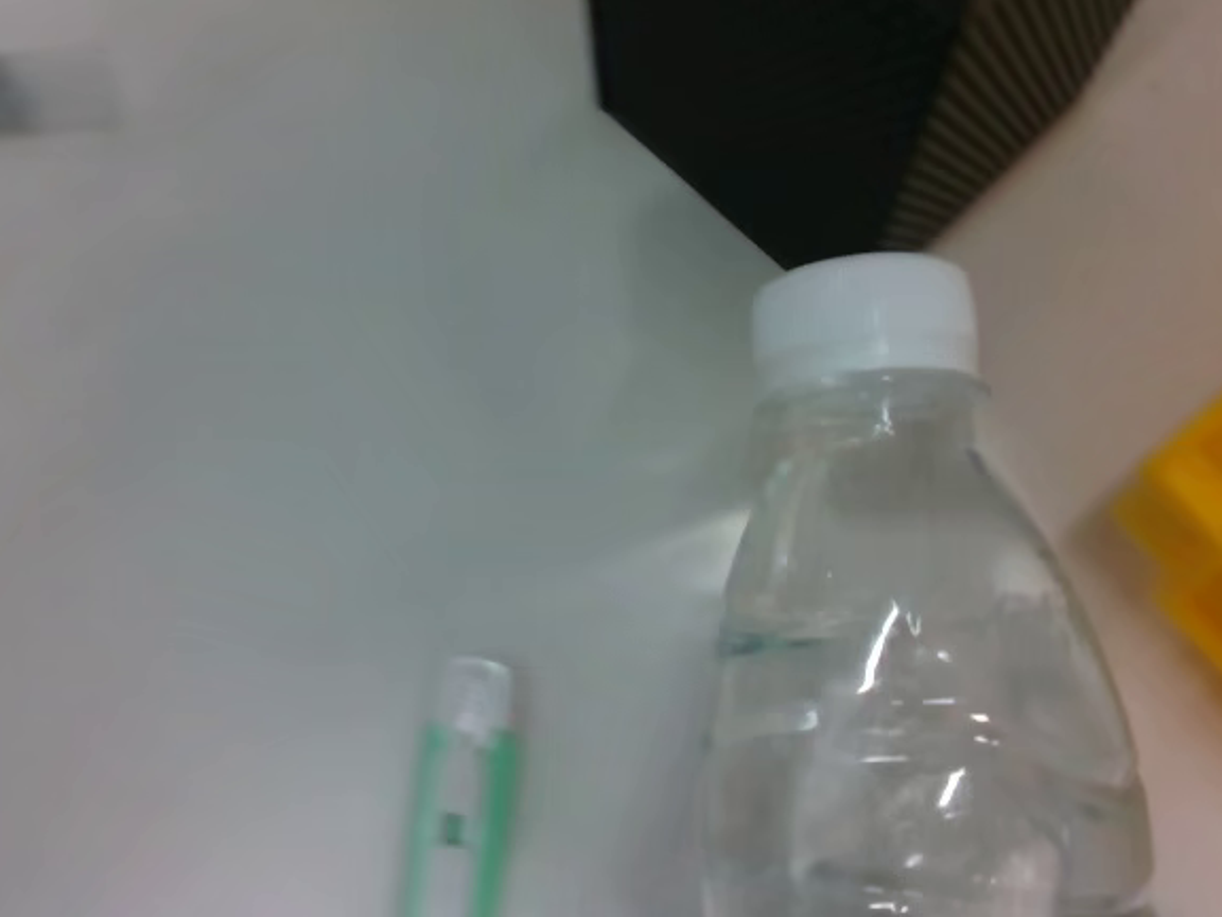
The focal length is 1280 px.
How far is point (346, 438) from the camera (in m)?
0.25
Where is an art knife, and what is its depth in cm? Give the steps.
Position in the image: (461, 792)
Endpoints: (416, 783), (514, 797)
Size in pixels = sqrt((514 - 416)**2 + (797 - 783)**2) = 99 px
True size ~ 1.7 cm
Depth = focal length * true size / size in pixels = 1280 * 1.7 / 99 = 22.0 cm
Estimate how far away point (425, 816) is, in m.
0.22
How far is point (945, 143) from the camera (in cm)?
19.7
